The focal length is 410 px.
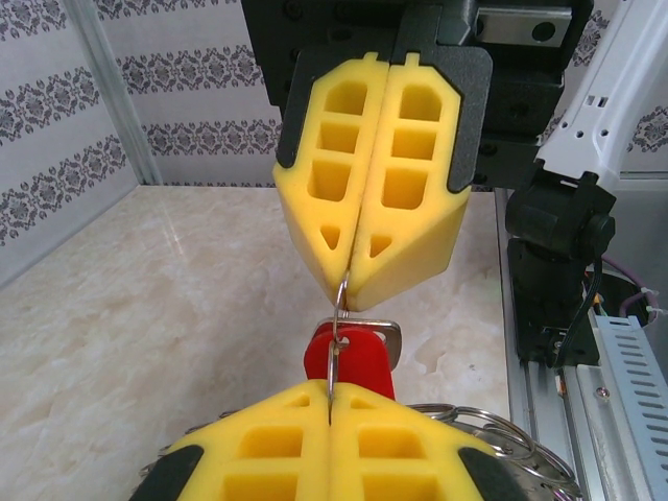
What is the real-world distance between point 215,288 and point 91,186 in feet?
1.469

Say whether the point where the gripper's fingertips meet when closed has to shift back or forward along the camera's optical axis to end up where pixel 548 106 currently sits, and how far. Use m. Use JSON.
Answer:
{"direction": "forward", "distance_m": 0.039}

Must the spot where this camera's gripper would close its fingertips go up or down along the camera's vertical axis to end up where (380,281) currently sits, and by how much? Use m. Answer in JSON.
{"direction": "up", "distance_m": 0.028}

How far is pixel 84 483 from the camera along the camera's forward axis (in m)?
0.350

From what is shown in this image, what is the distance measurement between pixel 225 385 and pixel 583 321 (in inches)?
14.44

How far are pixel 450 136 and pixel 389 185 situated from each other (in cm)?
1.9

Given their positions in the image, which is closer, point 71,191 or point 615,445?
point 615,445

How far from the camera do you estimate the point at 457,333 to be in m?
0.433

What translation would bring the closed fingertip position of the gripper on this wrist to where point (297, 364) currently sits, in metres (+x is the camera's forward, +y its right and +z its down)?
(0.334, -0.031, 0.081)

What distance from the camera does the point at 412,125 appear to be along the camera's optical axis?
10.3cm

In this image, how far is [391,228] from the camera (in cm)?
9.8

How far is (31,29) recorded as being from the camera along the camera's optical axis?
679 millimetres

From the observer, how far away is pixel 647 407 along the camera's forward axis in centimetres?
33.9

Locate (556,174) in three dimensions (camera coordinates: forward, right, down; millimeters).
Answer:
(367, 207, -71)

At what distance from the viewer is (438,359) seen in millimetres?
409

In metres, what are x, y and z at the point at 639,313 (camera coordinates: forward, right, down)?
(0.422, 0.325, 0.062)

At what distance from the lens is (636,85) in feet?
1.097

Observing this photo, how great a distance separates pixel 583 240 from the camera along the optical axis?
360mm

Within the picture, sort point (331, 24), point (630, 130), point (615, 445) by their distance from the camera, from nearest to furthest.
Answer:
1. point (331, 24)
2. point (615, 445)
3. point (630, 130)

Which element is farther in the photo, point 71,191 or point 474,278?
point 71,191

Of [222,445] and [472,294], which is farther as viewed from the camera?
[472,294]

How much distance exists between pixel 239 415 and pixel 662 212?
68.7cm

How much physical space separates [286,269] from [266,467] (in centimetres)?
50.5

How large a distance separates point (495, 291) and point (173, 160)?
72.9cm

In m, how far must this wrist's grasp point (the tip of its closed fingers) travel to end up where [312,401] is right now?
0.014

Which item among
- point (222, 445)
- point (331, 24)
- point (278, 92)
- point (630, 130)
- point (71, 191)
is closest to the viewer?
point (222, 445)

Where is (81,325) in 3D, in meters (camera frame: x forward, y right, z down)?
(0.523, -0.315, 0.091)
